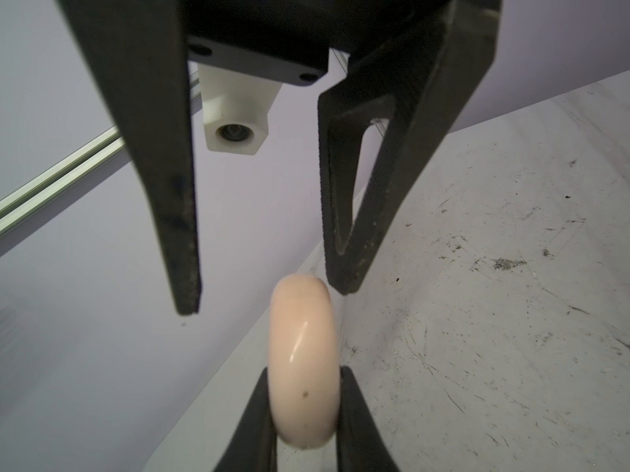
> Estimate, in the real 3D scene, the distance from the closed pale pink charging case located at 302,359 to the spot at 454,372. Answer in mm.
I'd say 222 mm.
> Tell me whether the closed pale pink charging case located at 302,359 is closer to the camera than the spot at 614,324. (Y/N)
Y.
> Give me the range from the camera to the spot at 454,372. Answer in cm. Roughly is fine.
That's 24 cm.
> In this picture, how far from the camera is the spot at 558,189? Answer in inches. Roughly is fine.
Estimated at 12 in.
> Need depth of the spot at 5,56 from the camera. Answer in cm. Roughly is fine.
36 cm from the camera.
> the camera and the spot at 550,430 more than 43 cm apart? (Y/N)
N.
